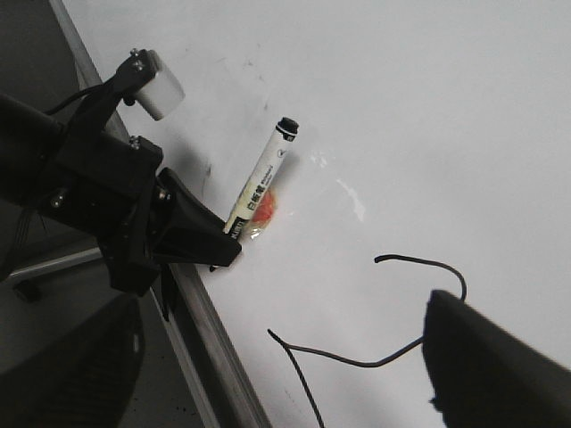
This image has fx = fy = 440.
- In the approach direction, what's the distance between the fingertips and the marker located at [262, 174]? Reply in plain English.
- Along where the gripper points, the separation between its tips and the marker located at [262, 174] is 20.2 centimetres.
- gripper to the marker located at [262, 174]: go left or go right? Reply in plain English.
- With respect to the fingers, the marker located at [262, 174] is located on the left.
